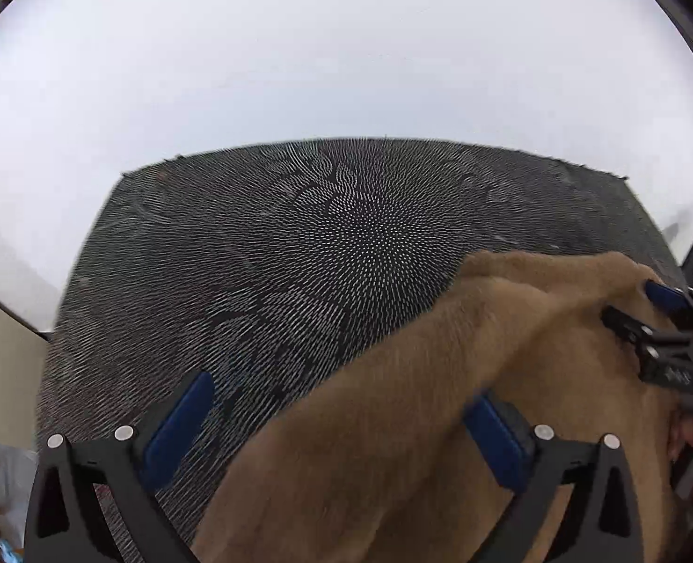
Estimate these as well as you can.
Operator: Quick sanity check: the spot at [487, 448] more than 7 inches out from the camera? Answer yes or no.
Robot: No.
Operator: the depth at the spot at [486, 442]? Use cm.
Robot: Approx. 7.7 centimeters.
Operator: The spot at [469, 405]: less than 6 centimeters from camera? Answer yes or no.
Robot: No.
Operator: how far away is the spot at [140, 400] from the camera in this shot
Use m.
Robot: Approx. 0.175 meters.
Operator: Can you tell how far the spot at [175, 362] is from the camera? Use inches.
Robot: Approx. 7.7 inches.
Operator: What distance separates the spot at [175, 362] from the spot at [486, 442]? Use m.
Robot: Approx. 0.218 meters.
